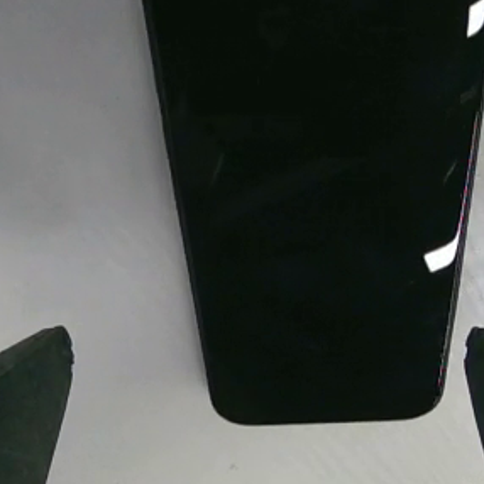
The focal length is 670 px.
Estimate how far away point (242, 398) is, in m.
0.20
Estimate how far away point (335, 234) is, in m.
0.17
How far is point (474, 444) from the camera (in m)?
0.23
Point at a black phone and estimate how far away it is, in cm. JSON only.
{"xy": [322, 29], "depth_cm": 13.7}
